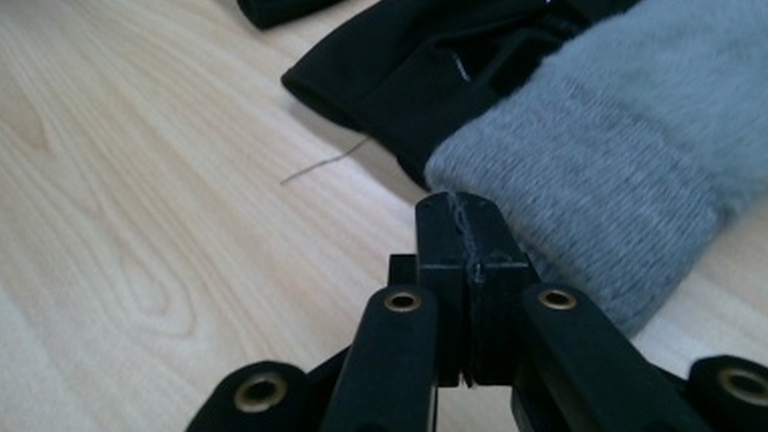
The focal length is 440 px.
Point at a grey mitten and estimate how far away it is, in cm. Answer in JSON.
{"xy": [654, 146], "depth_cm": 13.8}
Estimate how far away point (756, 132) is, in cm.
14.2
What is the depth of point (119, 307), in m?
0.154
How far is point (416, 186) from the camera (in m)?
0.177
